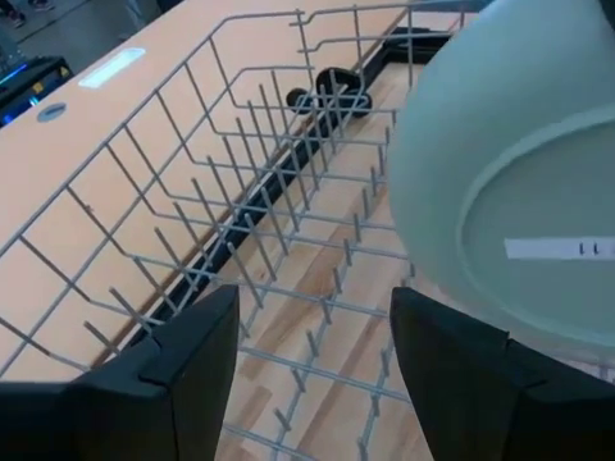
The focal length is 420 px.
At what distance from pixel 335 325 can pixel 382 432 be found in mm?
107

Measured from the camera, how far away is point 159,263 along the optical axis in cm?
49.9

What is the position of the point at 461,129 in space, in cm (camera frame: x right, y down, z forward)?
(5.6, -3.7, 15.6)

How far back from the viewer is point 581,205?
0.518 feet

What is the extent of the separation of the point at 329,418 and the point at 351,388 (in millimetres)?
32

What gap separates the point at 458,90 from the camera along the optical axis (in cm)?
15.5

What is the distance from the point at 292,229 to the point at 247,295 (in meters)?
0.10

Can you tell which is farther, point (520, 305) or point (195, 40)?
point (195, 40)

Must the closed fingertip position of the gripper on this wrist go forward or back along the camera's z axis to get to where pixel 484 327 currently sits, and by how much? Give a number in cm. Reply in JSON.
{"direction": "back", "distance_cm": 2.8}

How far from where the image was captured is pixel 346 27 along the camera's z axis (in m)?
0.84

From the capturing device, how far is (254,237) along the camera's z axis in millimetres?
514

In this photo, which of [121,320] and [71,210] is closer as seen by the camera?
[121,320]

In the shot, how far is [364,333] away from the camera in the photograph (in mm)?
402

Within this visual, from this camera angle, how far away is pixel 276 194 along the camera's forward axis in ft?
1.82

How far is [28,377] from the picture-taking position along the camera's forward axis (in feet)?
1.44

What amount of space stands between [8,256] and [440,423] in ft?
2.27

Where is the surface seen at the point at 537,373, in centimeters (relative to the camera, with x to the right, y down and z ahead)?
(3.4, 2.2, 6.4)

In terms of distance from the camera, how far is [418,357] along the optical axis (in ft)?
0.30

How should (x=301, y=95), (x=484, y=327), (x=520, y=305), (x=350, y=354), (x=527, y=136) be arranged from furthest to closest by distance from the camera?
(x=301, y=95), (x=350, y=354), (x=520, y=305), (x=527, y=136), (x=484, y=327)

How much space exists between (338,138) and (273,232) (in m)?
0.19

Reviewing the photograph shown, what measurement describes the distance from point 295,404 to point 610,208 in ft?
0.96

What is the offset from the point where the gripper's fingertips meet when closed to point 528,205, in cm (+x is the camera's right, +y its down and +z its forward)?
(8.2, -3.0, 5.4)

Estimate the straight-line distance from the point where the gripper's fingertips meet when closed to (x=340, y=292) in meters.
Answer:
0.33

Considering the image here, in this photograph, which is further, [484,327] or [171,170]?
[171,170]

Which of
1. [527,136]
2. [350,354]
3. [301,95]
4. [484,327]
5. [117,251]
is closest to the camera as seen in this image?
[484,327]

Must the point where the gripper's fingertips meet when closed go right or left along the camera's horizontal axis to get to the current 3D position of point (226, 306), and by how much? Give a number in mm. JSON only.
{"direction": "left", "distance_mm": 20}

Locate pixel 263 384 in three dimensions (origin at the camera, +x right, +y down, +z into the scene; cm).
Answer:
(-4.2, 14.5, 38.5)
